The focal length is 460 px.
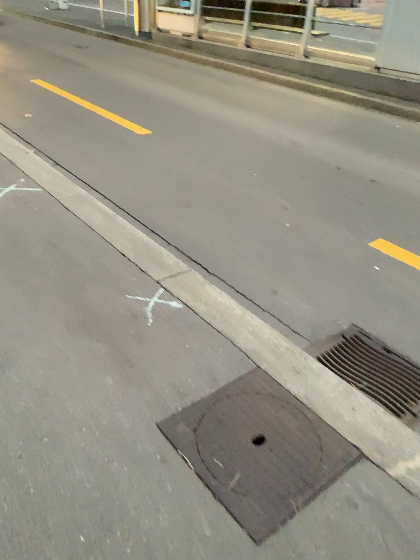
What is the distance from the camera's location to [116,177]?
3887mm

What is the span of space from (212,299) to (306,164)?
8.45 ft

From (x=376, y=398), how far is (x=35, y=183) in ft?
9.20

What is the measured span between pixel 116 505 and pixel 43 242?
1.72 metres

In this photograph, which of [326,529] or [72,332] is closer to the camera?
[326,529]

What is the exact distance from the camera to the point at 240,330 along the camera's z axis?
2170 millimetres

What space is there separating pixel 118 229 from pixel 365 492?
206cm

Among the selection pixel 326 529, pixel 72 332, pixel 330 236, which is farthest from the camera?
pixel 330 236

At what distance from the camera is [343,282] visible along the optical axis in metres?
2.74

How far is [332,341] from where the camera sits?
2.31 metres

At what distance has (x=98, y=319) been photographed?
2129 mm

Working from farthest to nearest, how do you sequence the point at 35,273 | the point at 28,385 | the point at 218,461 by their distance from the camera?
the point at 35,273 > the point at 28,385 > the point at 218,461

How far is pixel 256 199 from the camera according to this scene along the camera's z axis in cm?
368

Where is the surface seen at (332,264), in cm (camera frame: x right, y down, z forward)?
(77, -6, 289)

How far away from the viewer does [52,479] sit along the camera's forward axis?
1.44 metres

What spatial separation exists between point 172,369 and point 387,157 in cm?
381

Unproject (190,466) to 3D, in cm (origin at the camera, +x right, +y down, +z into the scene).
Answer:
(-6, 64, 153)

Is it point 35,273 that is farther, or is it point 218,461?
point 35,273

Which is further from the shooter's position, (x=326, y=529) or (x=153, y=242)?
(x=153, y=242)

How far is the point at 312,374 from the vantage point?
1969mm

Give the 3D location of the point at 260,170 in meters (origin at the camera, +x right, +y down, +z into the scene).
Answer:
(0.47, -0.95, 4.24)

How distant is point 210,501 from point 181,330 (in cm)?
84

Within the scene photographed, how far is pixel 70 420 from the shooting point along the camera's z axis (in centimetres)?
164
